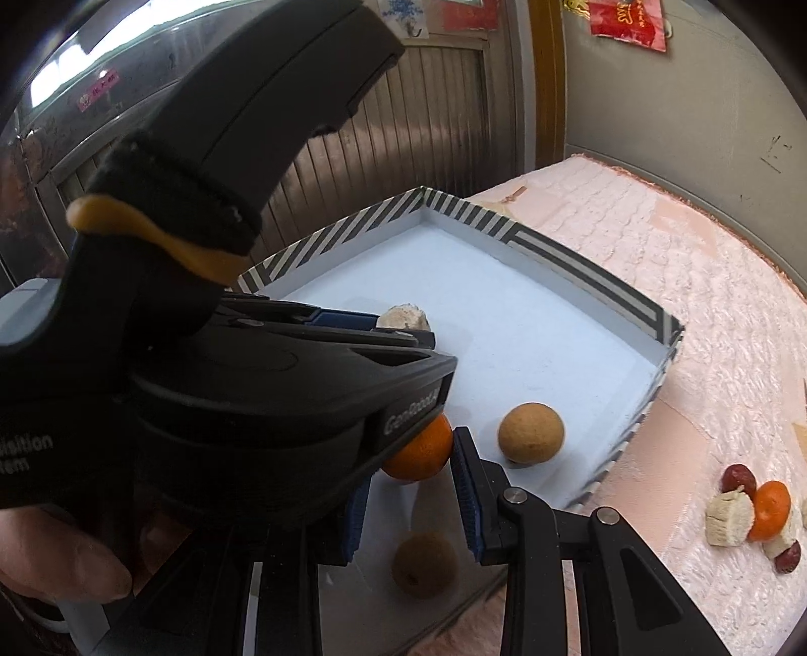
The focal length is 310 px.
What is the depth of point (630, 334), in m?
0.147
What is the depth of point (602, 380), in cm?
14.2
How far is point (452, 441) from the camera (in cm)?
11.3
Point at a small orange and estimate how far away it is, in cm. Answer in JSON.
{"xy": [424, 456], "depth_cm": 10.6}
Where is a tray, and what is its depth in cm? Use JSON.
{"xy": [536, 324], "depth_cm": 17.1}
